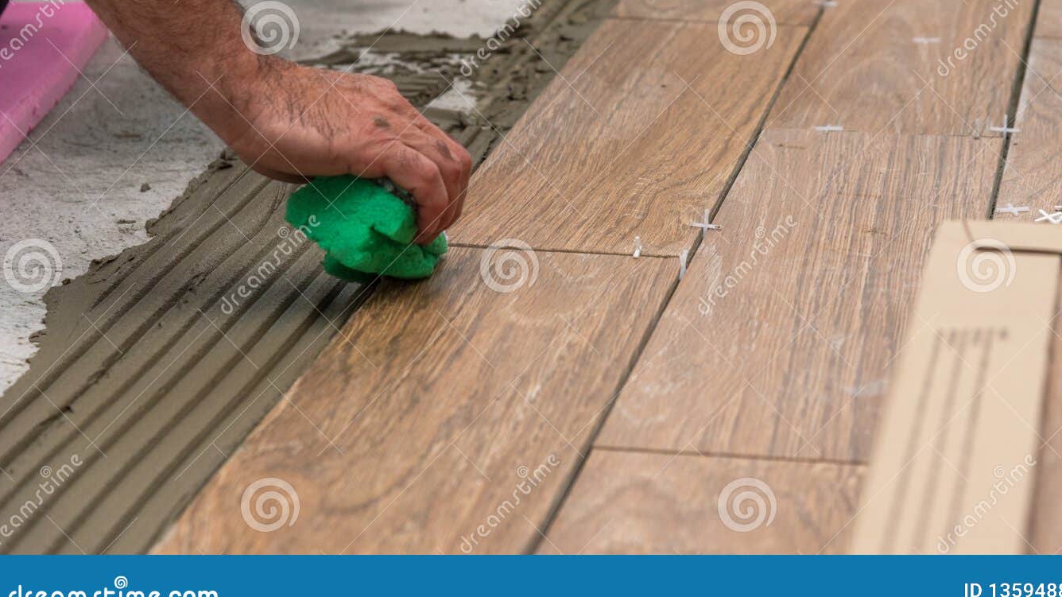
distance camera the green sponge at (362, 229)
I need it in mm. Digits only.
1153

